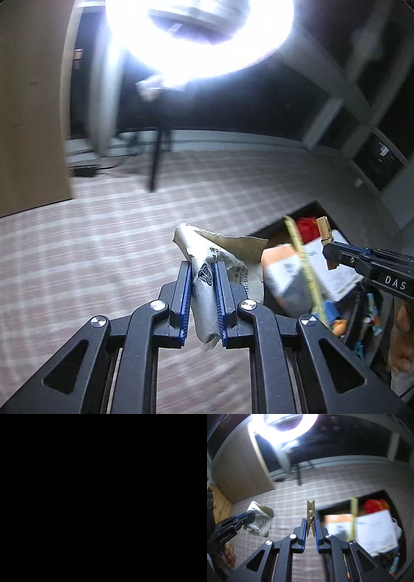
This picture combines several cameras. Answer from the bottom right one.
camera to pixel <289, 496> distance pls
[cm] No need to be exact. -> 35 centimetres
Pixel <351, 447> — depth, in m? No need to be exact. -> 0.36 metres
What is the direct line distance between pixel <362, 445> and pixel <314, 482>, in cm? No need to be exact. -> 41 centimetres
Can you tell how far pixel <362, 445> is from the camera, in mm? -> 333 millimetres
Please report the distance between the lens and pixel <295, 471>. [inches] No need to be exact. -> 17 inches
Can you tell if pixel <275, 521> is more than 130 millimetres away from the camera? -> Yep
